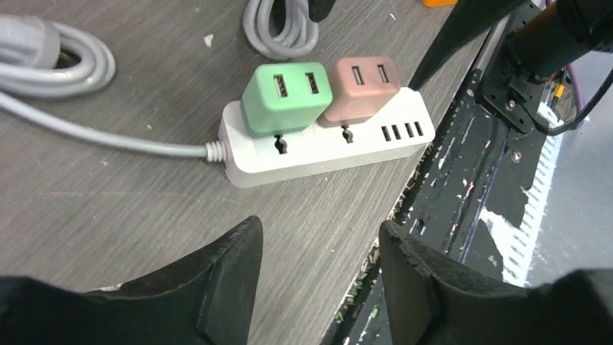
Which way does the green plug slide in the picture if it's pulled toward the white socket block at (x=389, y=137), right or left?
Right
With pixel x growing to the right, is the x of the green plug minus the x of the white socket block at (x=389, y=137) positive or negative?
Negative
